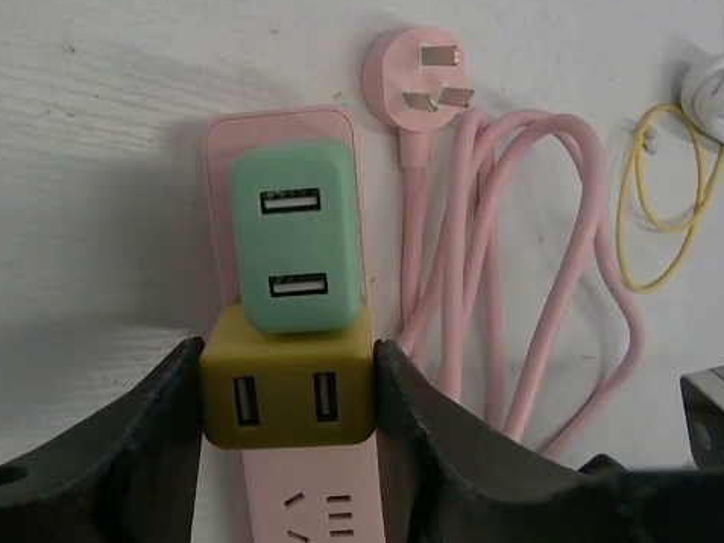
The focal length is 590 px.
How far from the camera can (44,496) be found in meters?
0.060

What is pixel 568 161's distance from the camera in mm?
291

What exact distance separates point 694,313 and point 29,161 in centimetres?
39.3

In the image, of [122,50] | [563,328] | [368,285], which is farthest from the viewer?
[563,328]

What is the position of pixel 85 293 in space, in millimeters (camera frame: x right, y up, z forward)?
(-80, -6, 167)

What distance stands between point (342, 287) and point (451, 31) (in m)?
0.151

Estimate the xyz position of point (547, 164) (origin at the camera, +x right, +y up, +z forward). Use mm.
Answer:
(87, 51, 282)

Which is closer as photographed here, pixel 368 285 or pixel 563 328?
pixel 368 285

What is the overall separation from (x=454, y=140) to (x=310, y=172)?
130 mm

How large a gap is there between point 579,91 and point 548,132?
0.055 metres

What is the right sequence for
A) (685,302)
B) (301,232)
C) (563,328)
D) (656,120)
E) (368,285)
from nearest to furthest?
1. (301,232)
2. (368,285)
3. (563,328)
4. (656,120)
5. (685,302)

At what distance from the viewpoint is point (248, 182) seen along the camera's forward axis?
4.77 inches

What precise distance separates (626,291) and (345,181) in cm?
25.7

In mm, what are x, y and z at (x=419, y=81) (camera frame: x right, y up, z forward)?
(20, 67, 208)

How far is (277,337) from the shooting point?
5.25 inches

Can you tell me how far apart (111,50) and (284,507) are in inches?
5.91

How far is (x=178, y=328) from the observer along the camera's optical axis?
0.610 ft

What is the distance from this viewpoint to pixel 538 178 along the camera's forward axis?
0.280m

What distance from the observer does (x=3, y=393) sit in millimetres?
158

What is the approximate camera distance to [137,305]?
0.580 feet

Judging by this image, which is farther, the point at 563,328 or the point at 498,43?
the point at 563,328

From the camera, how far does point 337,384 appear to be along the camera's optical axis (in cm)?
12.8

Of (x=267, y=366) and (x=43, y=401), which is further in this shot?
(x=43, y=401)
